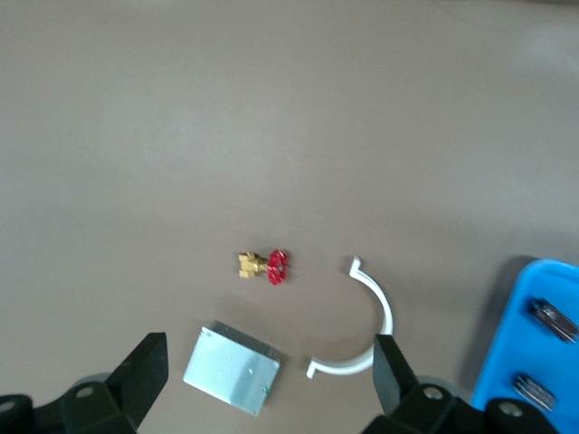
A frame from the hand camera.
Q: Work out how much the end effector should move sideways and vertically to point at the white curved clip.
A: Correction is 9.8 cm right and 19.0 cm down.
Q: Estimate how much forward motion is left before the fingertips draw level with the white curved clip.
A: Around 34.9 cm to go.
